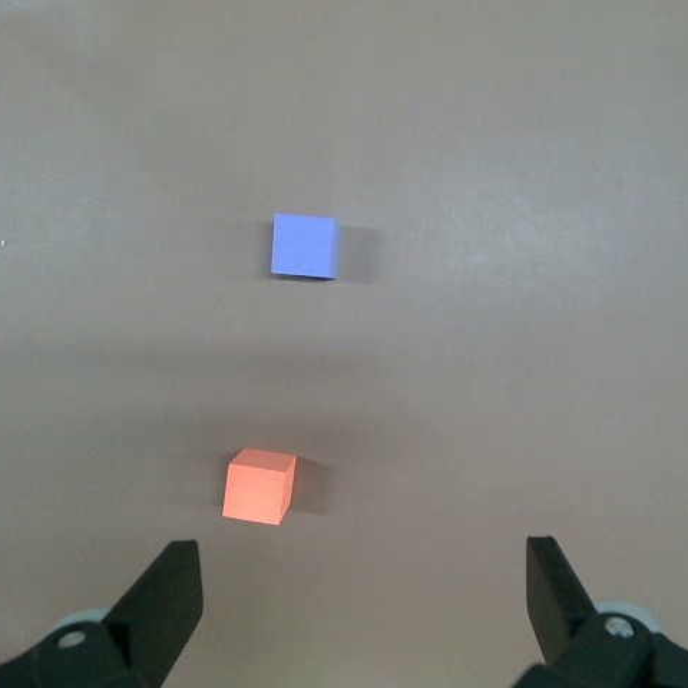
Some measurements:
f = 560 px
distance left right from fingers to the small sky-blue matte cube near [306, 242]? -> 81 millimetres left
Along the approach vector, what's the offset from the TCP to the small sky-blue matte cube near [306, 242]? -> 415 millimetres
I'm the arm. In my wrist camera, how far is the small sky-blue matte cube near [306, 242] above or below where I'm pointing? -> 117 millimetres up
